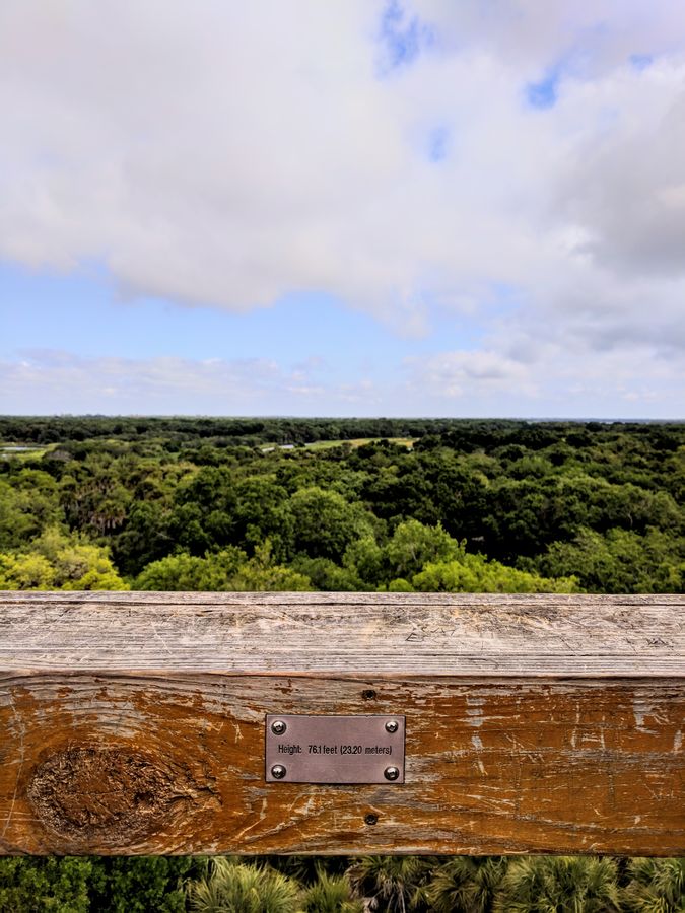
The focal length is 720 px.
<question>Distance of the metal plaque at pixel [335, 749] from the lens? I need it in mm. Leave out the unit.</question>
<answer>387</answer>
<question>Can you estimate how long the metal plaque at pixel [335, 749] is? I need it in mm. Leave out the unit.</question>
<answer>74</answer>
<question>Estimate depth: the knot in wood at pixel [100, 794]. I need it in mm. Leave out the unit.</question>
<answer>392</answer>
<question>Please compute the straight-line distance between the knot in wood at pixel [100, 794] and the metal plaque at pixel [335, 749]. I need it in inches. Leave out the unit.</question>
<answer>5.1</answer>
